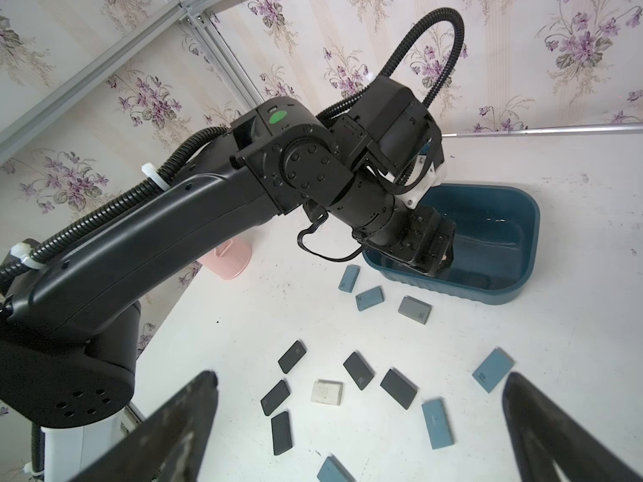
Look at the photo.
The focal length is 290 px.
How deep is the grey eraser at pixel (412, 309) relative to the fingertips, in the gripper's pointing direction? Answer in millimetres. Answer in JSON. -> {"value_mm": 274}
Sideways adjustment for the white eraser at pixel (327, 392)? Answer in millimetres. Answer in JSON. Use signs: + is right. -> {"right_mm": -41}
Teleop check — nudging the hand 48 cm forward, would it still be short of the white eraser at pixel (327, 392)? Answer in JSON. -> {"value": false}
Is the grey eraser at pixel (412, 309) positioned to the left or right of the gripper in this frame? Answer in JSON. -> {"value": "right"}
